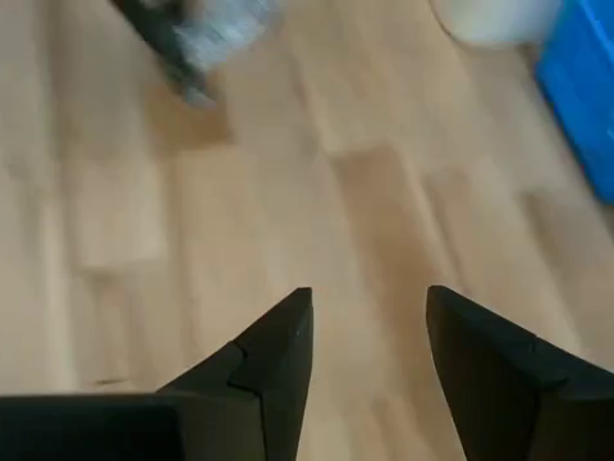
**Question:** Say the depth of pixel (518,27).
[a] 0.23 metres
[b] 0.11 metres
**Answer:** a

**Question:** Depth estimate for pixel (152,161), please.
[a] 0.35 metres
[b] 0.08 metres
[c] 0.13 metres
[d] 0.21 metres
**Answer:** d

**Question:** whether pixel (168,265) is farther from the viewer than pixel (282,365)
[a] No
[b] Yes
**Answer:** b

**Question:** From this vantage point, how far off is pixel (319,138)?
[a] 0.09 metres
[b] 0.14 metres
[c] 0.22 metres
[d] 0.05 metres
**Answer:** c

